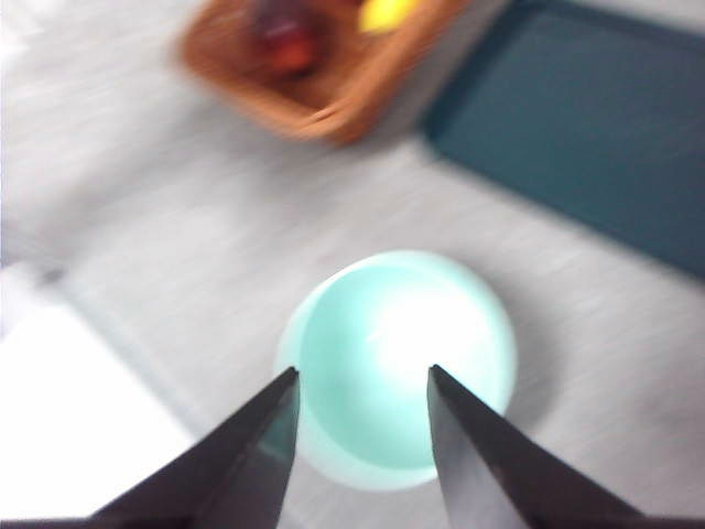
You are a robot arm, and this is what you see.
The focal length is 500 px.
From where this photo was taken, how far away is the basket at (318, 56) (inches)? About 16.3 in.
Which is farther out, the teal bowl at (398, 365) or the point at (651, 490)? The teal bowl at (398, 365).
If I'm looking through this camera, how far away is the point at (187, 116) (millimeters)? About 460 mm.
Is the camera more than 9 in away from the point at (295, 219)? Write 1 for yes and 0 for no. 1
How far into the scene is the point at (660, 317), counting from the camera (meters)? About 0.273 m.
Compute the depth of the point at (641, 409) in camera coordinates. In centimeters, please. About 26.0 cm.
